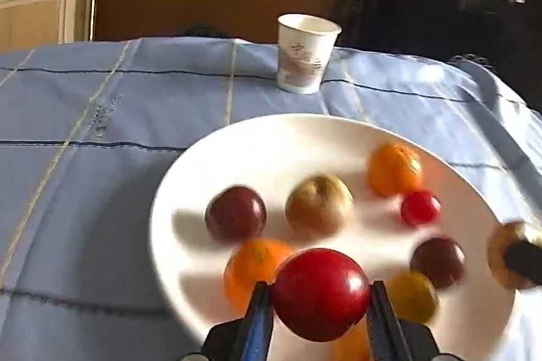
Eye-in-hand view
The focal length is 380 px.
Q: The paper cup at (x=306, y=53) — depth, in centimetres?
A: I'd say 41.4 centimetres.
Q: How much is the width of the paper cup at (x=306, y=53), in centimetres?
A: I'd put it at 6.3 centimetres.
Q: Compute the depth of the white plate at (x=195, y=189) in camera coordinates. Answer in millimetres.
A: Roughly 263 millimetres.
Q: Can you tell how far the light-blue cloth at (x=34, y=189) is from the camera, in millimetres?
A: It's roughly 251 millimetres from the lens.
